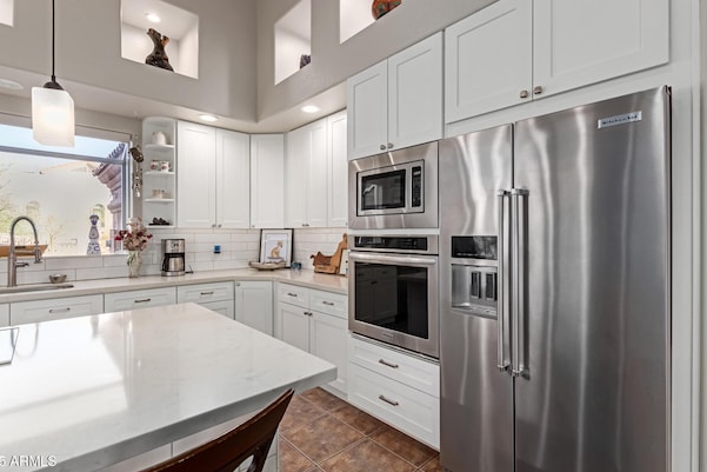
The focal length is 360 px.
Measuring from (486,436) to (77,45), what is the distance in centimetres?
368

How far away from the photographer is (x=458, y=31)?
6.16 ft

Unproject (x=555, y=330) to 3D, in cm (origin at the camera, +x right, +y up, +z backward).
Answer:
(81, -38, -145)

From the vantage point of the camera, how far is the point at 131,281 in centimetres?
306

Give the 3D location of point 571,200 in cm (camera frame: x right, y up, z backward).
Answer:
(85, 14, -140)

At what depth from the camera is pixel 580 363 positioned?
1379 mm

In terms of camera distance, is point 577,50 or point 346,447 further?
point 346,447

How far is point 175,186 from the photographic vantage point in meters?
3.45

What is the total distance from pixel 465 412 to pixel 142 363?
1463 millimetres

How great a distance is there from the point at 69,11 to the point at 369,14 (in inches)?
88.6

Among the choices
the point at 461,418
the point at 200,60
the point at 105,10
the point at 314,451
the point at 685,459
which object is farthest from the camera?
the point at 200,60

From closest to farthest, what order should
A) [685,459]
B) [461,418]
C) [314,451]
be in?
[685,459], [461,418], [314,451]

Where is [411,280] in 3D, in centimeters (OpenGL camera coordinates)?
(34, -26, -209)

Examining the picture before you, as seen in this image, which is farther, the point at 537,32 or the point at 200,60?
the point at 200,60

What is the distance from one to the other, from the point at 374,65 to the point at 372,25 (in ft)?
0.96

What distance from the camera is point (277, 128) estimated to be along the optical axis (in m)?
3.85

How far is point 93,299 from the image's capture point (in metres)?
2.70

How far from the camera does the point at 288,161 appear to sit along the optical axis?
3868 millimetres

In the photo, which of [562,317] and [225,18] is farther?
[225,18]

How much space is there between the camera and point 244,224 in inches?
152

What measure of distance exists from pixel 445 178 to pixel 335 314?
1.39 m

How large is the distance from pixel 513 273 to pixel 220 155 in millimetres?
3196

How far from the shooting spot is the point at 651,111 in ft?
3.99
